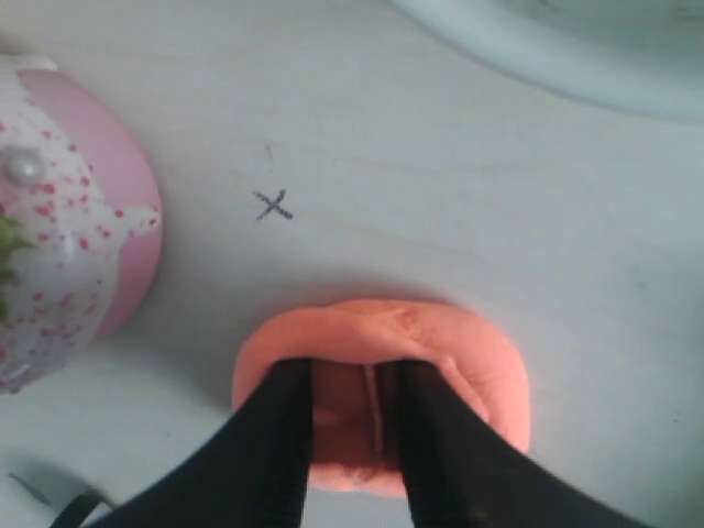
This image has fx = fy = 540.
Prompt: How far away from the viewer does the spot at (700, 263) sit? Measure in cm. Tell me briefly.
Response: Approximately 11.0 cm.

Prompt: I need to know which of the spot at (557, 459) and the spot at (177, 487) is farther from the camera. Answer in a sentence.
Response: The spot at (557, 459) is further.

Prompt: The spot at (366, 196) or the spot at (56, 297), which one's closer? Tell me briefly.
Response: The spot at (56, 297), by the look of it.

Prompt: I'd like the distance from the camera to the spot at (440, 337). Measure in cm. Answer in a sentence.
Response: That's 11.1 cm.

Prompt: Using depth, how far is the spot at (56, 297) from the spot at (440, 337)? Measure in cm. Answer in a sentence.
Response: That's roughly 7.2 cm.

